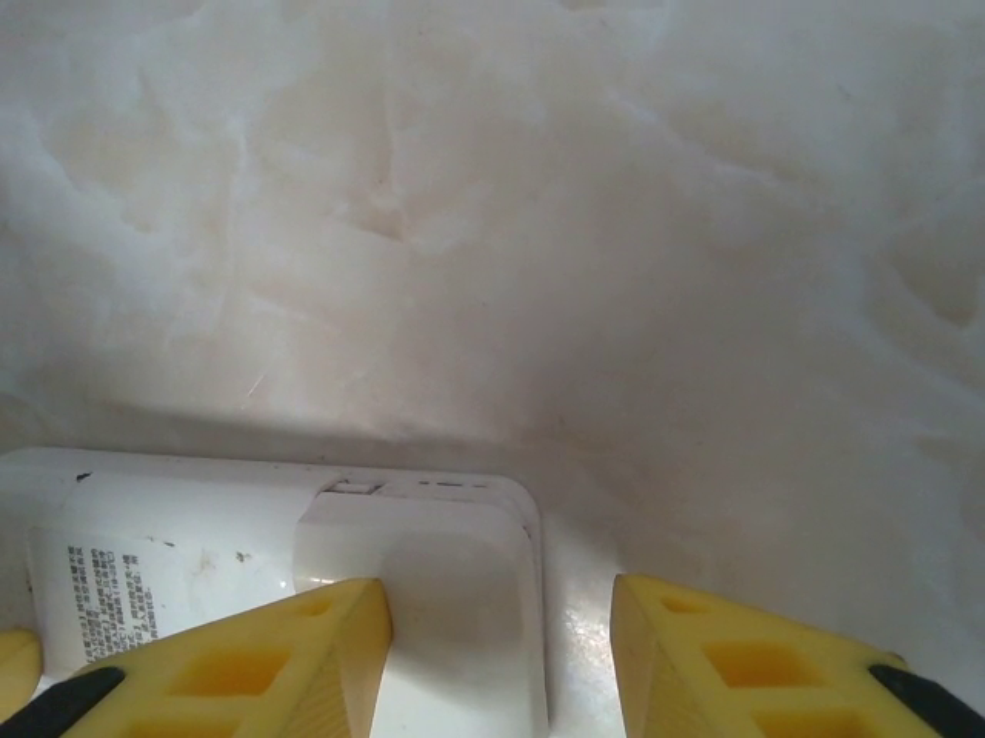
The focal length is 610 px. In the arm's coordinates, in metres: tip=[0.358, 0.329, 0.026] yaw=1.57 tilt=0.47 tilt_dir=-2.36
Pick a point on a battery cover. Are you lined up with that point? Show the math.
Battery cover: at (422, 554)
Spot straight below the gripper: (500, 599)
Error right in the image ≈ -0.012 m
Error up in the image ≈ 0.006 m
Image right, in the arm's axes = (cos(yaw), sin(yaw)) = (cos(1.57), sin(1.57)) = (0.001, 1.000)
Image up, in the arm's axes = (-sin(yaw), cos(yaw)) = (-1.000, 0.001)
Move = error right * image right + error up * image up = -0.012 * (0.001, 1.000) + 0.006 * (-1.000, 0.001) = (-0.006, -0.012) m
Goal = tip + move = (0.358, 0.329) + (-0.006, -0.012) = (0.352, 0.317) m
Distance to move = sqrt((-0.006)^2 + (-0.012)^2) = 0.013 m
Lined up (within 0.02 m)? 0.013 < 0.02, so yes
